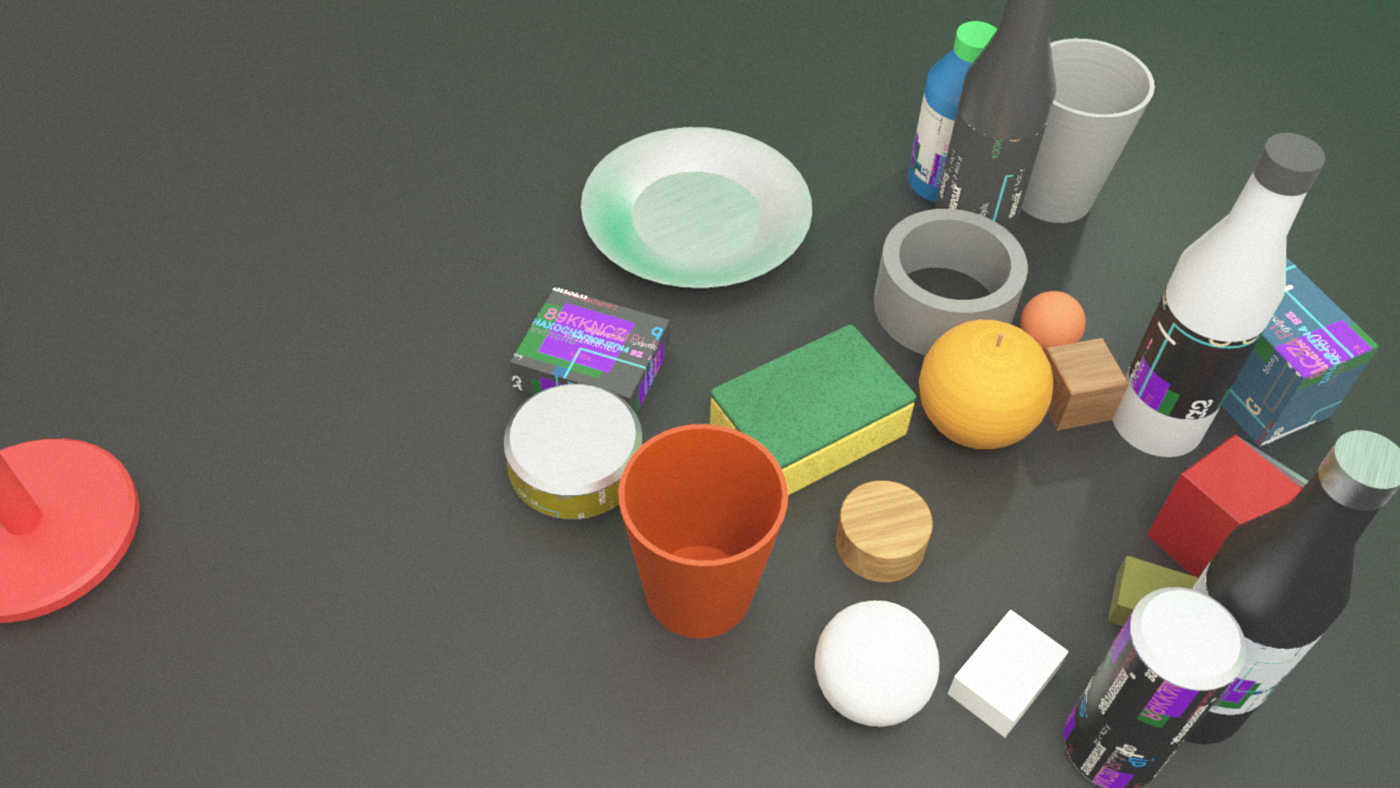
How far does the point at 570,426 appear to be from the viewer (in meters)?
0.774

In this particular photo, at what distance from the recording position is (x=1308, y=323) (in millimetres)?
788

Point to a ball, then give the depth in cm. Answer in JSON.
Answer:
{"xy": [877, 663], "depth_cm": 65.0}

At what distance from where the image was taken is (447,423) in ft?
2.680

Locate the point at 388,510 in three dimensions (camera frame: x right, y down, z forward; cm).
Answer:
(-19.2, 7.2, 77.5)

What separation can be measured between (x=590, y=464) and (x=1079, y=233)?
0.426 meters

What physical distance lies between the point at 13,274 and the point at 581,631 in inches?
19.70

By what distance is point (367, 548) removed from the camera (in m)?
0.758

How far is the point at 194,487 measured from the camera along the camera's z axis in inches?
30.79

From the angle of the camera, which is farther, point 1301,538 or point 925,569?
point 925,569

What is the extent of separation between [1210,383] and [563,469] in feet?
1.285

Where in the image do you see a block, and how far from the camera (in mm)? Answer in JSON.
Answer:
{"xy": [1218, 502], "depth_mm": 710}

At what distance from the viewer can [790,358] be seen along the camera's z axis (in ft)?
2.639

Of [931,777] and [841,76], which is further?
[841,76]

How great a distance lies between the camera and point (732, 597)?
2.237ft

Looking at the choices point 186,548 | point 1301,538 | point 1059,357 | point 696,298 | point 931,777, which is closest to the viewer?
point 1301,538

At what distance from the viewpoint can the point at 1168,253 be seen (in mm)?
927

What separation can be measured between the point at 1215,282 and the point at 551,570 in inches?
16.37

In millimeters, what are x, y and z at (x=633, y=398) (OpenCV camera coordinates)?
(-43, 3, 804)
